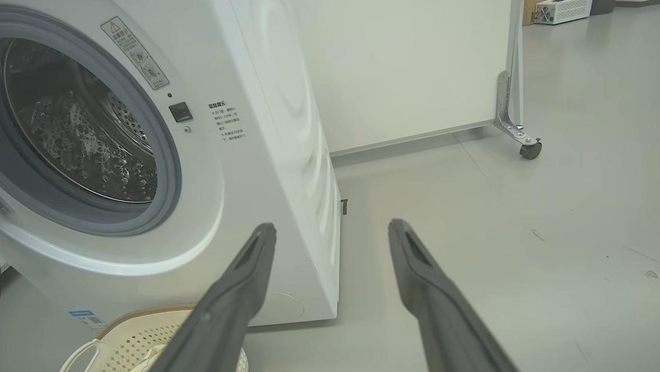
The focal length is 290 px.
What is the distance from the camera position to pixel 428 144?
1.126 meters

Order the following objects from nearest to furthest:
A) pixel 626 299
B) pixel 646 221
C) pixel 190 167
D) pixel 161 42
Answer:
1. pixel 161 42
2. pixel 190 167
3. pixel 626 299
4. pixel 646 221

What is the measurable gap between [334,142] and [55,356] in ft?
3.280

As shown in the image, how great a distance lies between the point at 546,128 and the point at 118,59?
4.005ft

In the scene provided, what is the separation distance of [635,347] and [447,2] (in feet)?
2.923

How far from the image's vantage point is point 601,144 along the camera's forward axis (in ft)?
2.797

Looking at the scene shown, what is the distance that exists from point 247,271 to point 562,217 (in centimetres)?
82.7

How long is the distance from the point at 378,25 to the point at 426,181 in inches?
19.41

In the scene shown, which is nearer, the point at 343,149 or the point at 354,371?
the point at 354,371

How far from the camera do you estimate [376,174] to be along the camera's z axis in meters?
1.034

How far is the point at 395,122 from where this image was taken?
3.312 ft

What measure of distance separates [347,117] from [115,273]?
77.4 centimetres

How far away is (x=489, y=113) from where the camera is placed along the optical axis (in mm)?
992

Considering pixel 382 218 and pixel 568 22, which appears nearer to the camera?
pixel 382 218

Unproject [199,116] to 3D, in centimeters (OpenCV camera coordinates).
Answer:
(-16.2, -8.6, 35.8)

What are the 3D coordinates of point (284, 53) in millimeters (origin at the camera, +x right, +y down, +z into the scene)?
(-79, -232, 507)

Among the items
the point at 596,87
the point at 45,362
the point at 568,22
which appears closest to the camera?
the point at 45,362

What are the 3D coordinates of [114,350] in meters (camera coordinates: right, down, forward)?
(-0.419, 0.320, 0.539)

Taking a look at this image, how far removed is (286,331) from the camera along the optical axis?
0.601 meters

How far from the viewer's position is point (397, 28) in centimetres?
85.0

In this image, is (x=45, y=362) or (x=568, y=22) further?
(x=568, y=22)

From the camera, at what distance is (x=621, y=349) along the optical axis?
425 millimetres

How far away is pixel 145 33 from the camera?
0.302 m
